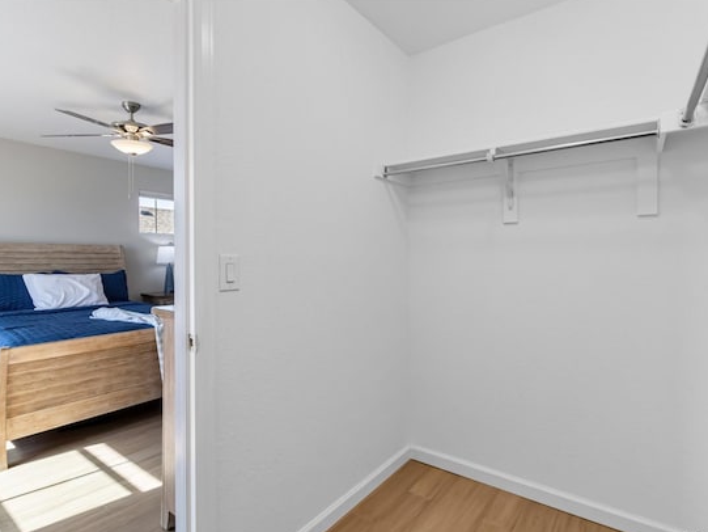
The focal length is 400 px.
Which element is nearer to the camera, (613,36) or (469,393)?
(613,36)

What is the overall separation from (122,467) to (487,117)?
2.82m

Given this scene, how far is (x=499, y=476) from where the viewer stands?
6.67ft

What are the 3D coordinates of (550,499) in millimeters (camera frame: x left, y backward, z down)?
(-923, -1889, 1100)

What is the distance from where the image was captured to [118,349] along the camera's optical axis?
277 centimetres

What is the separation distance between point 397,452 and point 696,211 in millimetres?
1779

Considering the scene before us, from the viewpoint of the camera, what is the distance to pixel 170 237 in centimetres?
574

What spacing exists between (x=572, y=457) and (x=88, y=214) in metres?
5.27

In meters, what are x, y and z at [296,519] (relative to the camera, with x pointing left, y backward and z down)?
(0.23, -1.61, 1.03)

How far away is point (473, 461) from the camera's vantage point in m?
2.12

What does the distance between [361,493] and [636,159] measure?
1.94m

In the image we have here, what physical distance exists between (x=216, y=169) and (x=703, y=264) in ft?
6.07

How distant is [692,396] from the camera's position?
1.60 metres

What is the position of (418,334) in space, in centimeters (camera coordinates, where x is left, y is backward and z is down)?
(-37, -231, 40)

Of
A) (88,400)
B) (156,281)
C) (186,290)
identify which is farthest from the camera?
(156,281)

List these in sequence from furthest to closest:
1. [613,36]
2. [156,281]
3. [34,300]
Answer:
[156,281] → [34,300] → [613,36]

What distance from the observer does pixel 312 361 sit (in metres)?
1.68

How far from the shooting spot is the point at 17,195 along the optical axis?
420 cm

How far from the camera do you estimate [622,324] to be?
5.73 ft

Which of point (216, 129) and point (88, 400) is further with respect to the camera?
point (88, 400)

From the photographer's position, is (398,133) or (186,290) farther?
(398,133)

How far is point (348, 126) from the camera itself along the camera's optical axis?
1.89 meters

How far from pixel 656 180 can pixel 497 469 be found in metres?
1.53
